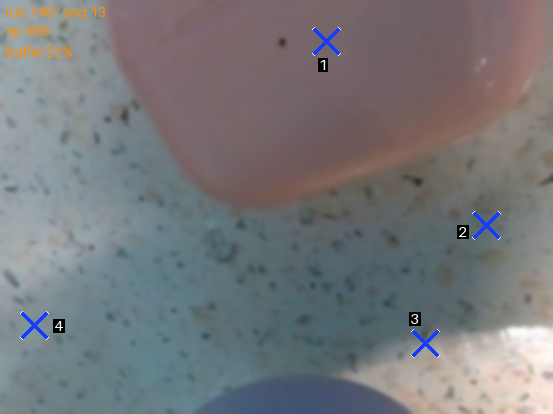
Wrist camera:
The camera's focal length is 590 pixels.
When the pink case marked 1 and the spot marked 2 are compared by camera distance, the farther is the spot marked 2.
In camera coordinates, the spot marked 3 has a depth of 11.2 centimetres.
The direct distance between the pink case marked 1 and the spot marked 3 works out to 6.4 centimetres.
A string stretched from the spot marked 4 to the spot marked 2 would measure 11.8 centimetres.
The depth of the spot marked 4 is 15.5 centimetres.
